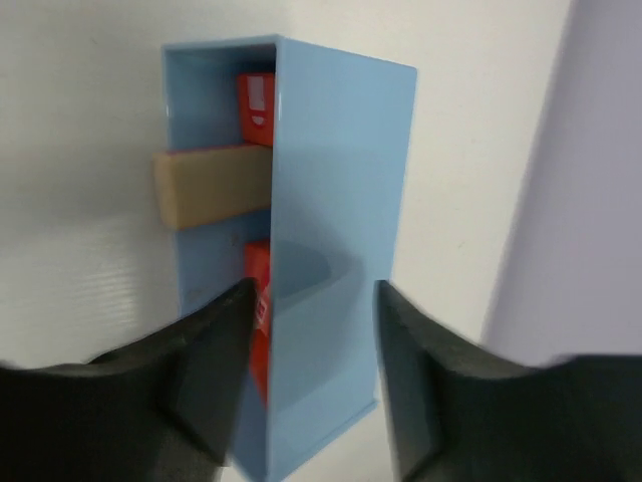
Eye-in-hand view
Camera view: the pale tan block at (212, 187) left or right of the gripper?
left
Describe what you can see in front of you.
An open container sits on a pale, plain surface, with a tan block and some red items inside it. Your dark gripper is at the bottom of the view, reaching around one wall of the container.
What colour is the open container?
The container is light blue.
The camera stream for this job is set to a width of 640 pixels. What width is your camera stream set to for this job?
The camera stream is set to a width of 640 pixels.
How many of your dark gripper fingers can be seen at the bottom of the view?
Two fingers
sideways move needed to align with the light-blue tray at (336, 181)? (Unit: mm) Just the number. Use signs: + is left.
-8
